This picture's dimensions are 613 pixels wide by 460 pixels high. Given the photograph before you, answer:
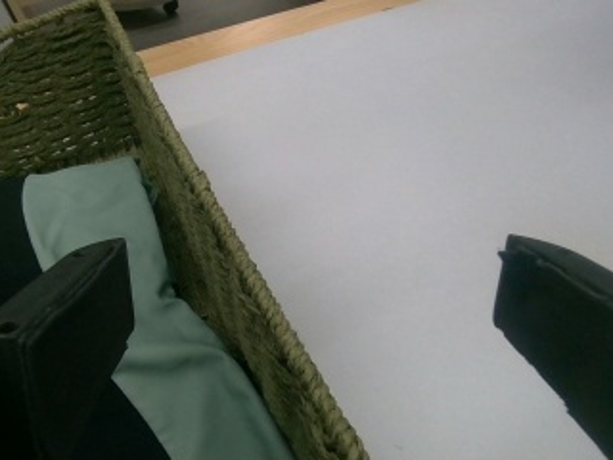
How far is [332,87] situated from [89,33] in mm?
218

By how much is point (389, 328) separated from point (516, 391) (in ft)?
0.24

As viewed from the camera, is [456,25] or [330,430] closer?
[330,430]

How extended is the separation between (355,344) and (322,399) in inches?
5.56

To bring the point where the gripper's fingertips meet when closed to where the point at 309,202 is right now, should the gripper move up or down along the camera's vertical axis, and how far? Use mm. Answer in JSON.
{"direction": "up", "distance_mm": 28}

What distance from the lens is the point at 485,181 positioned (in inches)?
13.04

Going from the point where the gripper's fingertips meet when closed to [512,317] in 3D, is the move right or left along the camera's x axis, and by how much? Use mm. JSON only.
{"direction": "right", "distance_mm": 43}

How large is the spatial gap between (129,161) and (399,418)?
219 mm

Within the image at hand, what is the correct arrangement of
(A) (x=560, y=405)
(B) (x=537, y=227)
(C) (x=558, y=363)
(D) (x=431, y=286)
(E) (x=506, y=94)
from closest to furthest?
1. (C) (x=558, y=363)
2. (A) (x=560, y=405)
3. (D) (x=431, y=286)
4. (B) (x=537, y=227)
5. (E) (x=506, y=94)

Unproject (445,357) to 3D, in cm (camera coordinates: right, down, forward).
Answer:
(7.9, 7.3, 24.6)

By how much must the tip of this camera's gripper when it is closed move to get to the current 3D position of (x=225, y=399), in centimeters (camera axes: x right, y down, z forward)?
(-3.7, 7.1, 7.4)

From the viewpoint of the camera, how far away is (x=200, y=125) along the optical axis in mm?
364

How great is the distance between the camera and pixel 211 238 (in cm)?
16.1

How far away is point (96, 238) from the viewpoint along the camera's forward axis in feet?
0.69

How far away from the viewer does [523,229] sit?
30.4 centimetres

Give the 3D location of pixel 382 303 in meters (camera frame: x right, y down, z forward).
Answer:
(0.047, 0.046, 0.265)

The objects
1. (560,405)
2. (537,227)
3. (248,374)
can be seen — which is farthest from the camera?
(537,227)

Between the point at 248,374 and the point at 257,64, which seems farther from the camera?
the point at 257,64

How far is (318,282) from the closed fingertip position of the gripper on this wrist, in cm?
16.1

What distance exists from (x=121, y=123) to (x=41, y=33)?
84mm

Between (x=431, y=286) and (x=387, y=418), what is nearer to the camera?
(x=387, y=418)

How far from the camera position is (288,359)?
0.12m

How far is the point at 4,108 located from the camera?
0.27 meters

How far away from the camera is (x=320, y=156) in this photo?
0.34 metres

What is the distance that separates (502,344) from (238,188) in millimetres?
206

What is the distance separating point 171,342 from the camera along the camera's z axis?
0.642 ft

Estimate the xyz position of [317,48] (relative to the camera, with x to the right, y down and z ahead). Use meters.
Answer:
(0.010, -0.192, 0.443)
